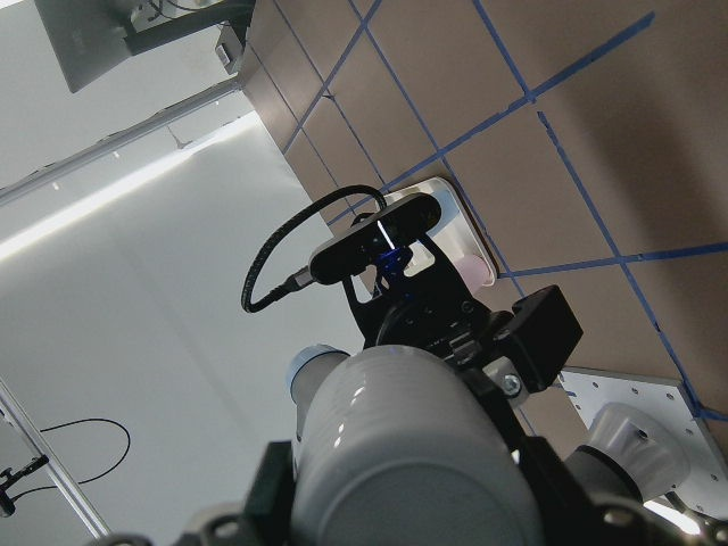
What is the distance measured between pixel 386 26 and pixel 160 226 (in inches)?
71.25

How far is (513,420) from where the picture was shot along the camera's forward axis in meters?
0.165

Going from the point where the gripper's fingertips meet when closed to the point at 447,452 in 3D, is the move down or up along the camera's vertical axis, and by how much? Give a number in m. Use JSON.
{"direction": "up", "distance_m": 0.017}

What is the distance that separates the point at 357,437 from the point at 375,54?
83.8cm

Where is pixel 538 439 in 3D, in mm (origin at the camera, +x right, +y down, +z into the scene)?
(48, 47, 149)

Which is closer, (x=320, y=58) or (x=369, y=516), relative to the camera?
(x=369, y=516)

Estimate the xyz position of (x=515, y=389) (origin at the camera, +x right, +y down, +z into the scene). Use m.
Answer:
(0.059, 0.046, 0.210)

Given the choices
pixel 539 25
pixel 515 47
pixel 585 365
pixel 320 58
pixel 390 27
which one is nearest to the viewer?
pixel 539 25

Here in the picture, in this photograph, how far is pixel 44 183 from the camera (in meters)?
1.318

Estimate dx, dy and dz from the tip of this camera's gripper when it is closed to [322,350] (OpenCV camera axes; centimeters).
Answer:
(-5.9, 2.6, 40.7)

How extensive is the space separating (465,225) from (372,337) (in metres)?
0.642

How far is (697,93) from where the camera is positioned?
48.5cm

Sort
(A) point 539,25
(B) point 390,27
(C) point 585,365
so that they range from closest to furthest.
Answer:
(A) point 539,25, (B) point 390,27, (C) point 585,365

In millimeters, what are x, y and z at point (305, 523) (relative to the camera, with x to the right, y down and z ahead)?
(-14, 57, 120)

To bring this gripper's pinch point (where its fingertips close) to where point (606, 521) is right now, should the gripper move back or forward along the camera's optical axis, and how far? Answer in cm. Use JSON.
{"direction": "back", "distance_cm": 5.4}

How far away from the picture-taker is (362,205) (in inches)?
49.45

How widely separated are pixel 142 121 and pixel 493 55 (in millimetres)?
1052

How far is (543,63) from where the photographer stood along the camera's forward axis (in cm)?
60.6

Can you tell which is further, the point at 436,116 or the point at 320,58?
the point at 320,58

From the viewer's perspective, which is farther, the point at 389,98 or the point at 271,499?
the point at 389,98

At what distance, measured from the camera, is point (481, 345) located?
0.766ft

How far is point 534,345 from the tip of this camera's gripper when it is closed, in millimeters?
87

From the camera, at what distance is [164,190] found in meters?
2.352

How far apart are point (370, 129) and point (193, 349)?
1.671 metres

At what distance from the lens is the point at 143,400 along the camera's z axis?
2.289 meters

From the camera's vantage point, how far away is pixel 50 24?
40.44 inches

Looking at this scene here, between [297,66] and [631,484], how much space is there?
38.44 inches
